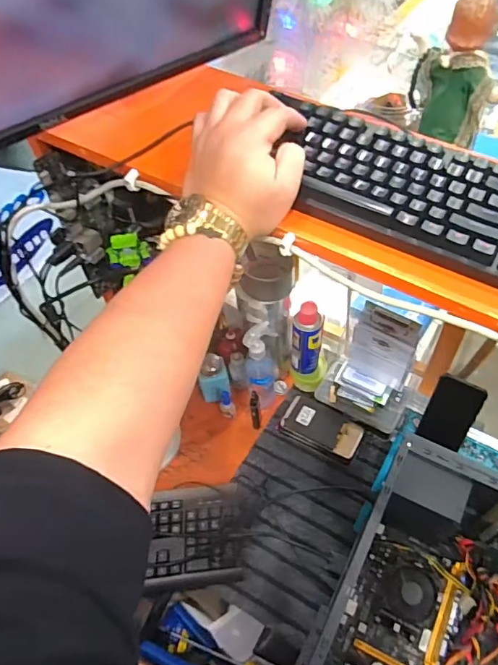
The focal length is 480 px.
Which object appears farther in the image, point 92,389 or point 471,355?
point 471,355

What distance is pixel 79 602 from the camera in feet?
0.750

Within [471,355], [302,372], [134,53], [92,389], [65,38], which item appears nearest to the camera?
[92,389]

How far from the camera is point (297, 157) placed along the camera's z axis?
1.426ft

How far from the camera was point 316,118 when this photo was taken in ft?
1.640

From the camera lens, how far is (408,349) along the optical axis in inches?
28.81

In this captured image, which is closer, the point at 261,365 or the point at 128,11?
the point at 128,11

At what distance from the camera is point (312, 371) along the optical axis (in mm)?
914

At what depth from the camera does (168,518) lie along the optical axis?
0.793 m

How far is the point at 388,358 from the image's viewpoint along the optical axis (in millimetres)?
775

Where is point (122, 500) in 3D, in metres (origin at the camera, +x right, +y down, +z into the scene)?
(-0.068, 0.095, 0.280)

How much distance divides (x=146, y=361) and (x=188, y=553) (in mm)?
550

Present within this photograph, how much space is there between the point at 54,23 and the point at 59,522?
40.8 centimetres

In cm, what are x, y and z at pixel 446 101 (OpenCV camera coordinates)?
(24.1, -27.9, 56.6)

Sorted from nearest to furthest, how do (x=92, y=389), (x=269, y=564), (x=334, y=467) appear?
(x=92, y=389)
(x=269, y=564)
(x=334, y=467)

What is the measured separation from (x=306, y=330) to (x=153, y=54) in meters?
0.439

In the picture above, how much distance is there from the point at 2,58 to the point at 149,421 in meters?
0.339

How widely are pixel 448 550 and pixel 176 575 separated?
41.9 cm

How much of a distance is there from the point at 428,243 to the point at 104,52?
0.358 m

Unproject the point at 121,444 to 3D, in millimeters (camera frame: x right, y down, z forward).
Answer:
(-72, 66, 294)

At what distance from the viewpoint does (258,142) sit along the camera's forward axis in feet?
1.397

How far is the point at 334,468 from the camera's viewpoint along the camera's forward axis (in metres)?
0.827
